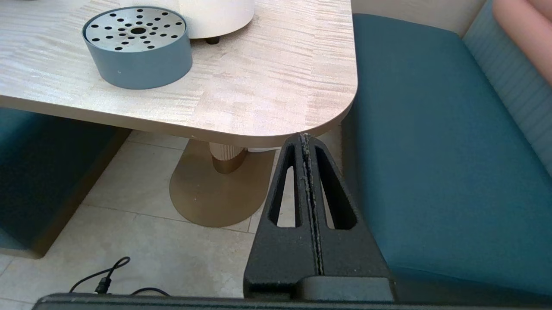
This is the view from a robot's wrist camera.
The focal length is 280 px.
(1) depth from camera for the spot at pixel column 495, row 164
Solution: Roughly 749 millimetres.
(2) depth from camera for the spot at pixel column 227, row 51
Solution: Roughly 427 millimetres.
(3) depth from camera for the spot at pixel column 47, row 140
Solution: Roughly 763 millimetres.
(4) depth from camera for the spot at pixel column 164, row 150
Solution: Roughly 1155 millimetres.
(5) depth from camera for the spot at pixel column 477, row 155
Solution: Roughly 763 millimetres.
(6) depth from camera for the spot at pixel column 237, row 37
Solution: Roughly 457 millimetres.
